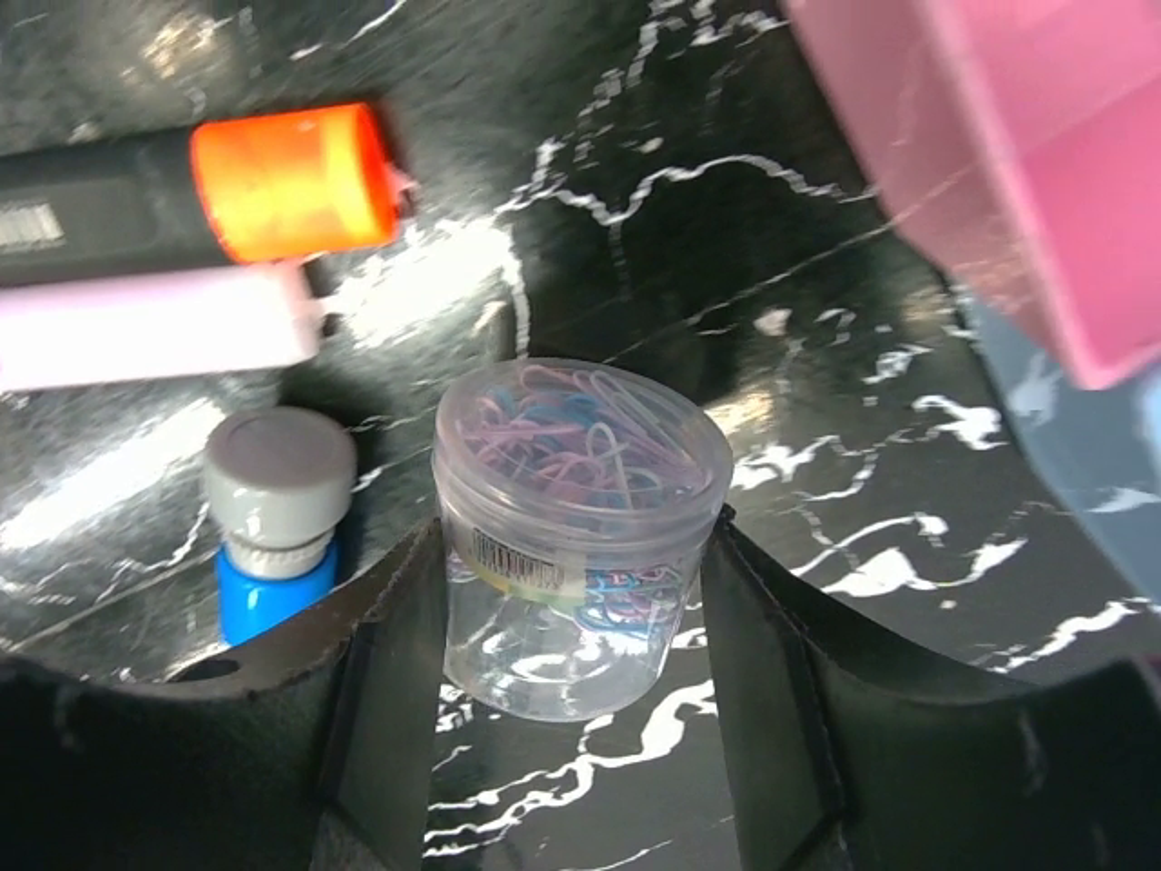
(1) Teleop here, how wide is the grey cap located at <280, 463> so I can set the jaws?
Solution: ~3.1 centimetres
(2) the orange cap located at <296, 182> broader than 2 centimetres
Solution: yes
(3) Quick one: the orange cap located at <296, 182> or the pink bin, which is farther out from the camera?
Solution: the orange cap
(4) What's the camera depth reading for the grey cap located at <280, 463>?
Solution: ~15.6 centimetres
